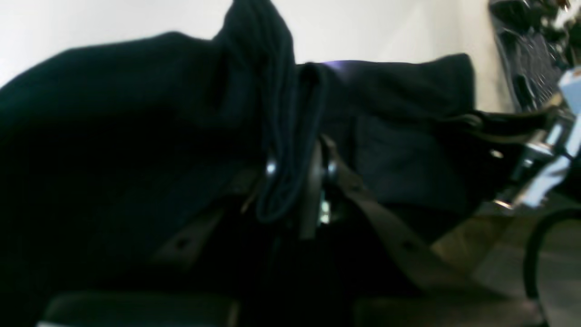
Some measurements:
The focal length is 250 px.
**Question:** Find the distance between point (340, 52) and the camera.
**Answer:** about 23.1 centimetres

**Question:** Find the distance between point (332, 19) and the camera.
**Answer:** about 23.0 centimetres

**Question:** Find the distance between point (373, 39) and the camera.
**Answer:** about 25.5 centimetres

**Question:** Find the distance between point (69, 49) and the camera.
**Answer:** about 12.2 centimetres

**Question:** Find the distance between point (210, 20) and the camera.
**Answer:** about 16.5 centimetres

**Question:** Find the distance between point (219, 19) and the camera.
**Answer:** about 16.8 centimetres

